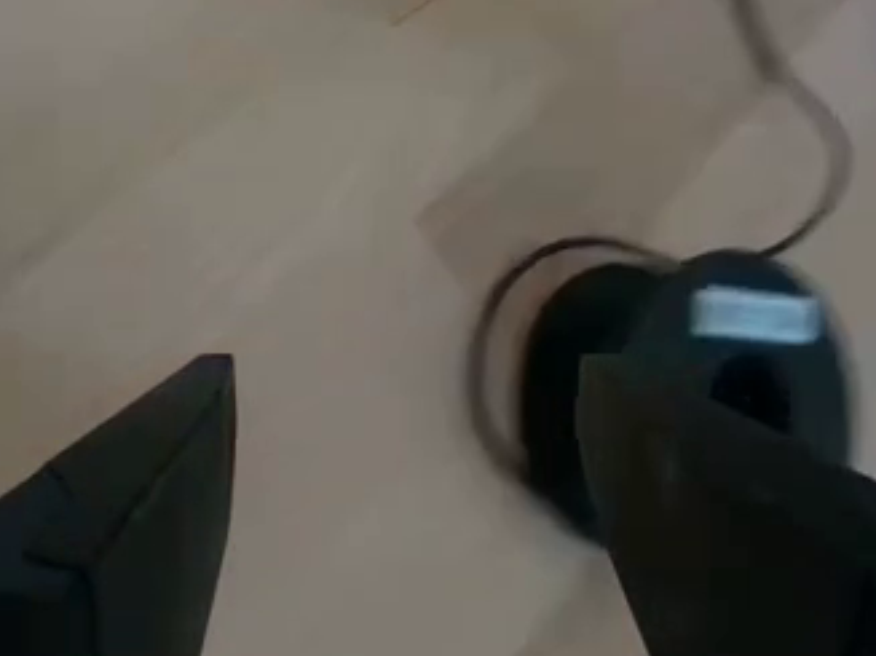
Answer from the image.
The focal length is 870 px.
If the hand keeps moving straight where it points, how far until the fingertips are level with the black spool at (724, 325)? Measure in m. 0.063m from the fingertips.
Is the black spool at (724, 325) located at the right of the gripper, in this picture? Yes.
